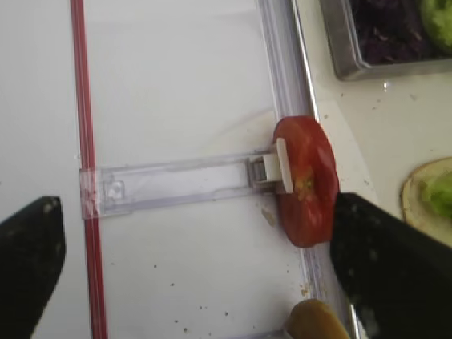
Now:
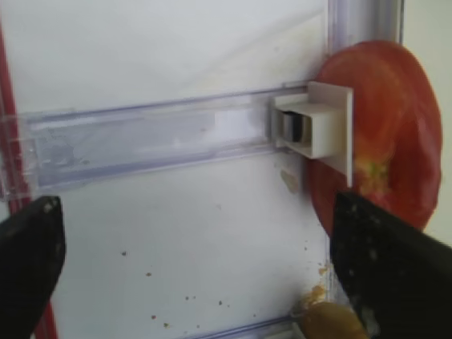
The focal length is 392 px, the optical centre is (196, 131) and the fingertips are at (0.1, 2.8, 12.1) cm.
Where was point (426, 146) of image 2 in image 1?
[325, 162]
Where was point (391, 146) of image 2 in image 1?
[309, 168]
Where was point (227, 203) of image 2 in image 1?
[226, 230]
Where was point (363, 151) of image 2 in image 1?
[297, 175]
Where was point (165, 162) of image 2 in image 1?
[183, 199]
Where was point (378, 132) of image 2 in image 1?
[298, 159]
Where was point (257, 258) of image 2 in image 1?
[251, 276]
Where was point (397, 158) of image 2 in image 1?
[314, 175]
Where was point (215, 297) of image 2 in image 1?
[222, 308]
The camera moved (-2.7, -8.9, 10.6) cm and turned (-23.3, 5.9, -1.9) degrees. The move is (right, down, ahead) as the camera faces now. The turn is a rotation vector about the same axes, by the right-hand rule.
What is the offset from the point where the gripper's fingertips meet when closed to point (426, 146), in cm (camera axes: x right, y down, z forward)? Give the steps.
Match in image 1: (325, 162)
Lens distortion: small
With the camera's turn undone = (325, 162) rotated by (23.3, -5.9, 1.9) degrees = (288, 3)
Parallax in y = 3 − 146 = -143 px
Pixels from centre = 3 − 131 = -128 px
Depth = (focal length × move down − pixels from centre × move ahead) / parallax = (392 × (-8.9) − (-128) × 10.6) / (-143) = (-3488.8 − (-1356.8)) / (-143) = -2132 / (-143) = 14.9 cm
Right of the camera = (x − centre x) × depth / focal length = (426 − 196) × 14.9 / 392 = 8.7 cm
Down from the camera = (y − centre y) × depth / focal length = (146 − 131) × 14.9 / 392 = 0.6 cm
From the fingertips = (right, down, depth) − fingertips = (8.7, 0.6, 14.9) − (0.1, 2.8, 12.1) = (8.6, -2.2, 2.8) cm
Between the fingers? no
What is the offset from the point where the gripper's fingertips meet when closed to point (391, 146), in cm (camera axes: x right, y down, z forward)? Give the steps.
Match in image 1: (309, 168)
Lens distortion: small
With the camera's turn undone = (309, 168) rotated by (23.3, -5.9, 1.9) degrees = (271, 9)
Parallax in y = 9 − 146 = -137 px
Pixels from centre = 9 − 131 = -122 px
Depth = (focal length × move down − pixels from centre × move ahead) / parallax = (392 × (-8.9) − (-122) × 10.6) / (-137) = (-3488.8 − (-1293.2)) / (-137) = -2195.6 / (-137) = 16.0 cm
Right of the camera = (x − centre x) × depth / focal length = (391 − 196) × 16.0 / 392 = 8.0 cm
Down from the camera = (y − centre y) × depth / focal length = (146 − 131) × 16.0 / 392 = 0.6 cm
From the fingertips = (right, down, depth) − fingertips = (8.0, 0.6, 16.0) − (0.1, 2.8, 12.1) = (7.9, -2.2, 3.9) cm
Between the fingers? no
